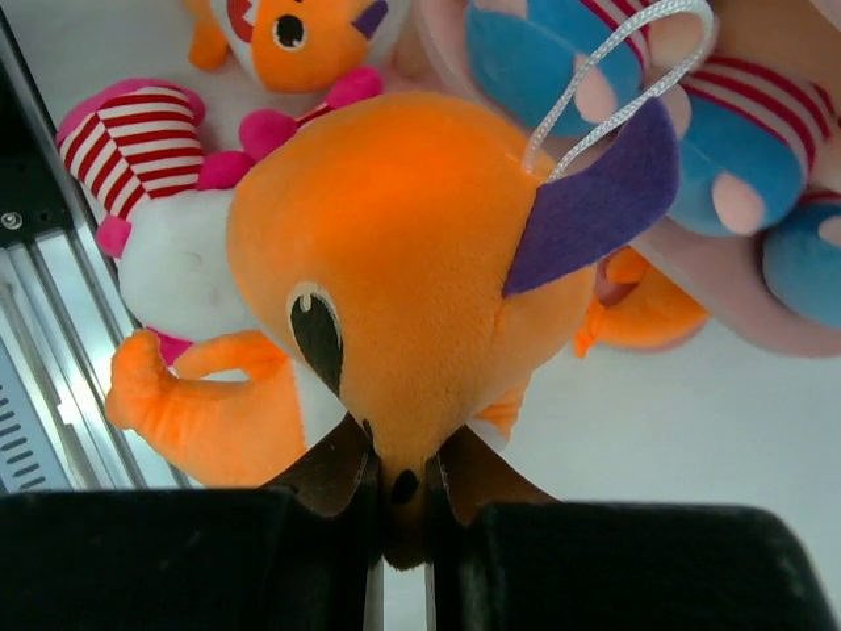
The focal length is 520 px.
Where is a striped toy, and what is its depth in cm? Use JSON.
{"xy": [760, 125], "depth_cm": 23.2}
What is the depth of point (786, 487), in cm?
56.1
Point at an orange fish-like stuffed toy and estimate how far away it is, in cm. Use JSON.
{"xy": [413, 270], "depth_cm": 9.4}
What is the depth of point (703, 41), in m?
0.219
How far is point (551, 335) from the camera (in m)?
0.109
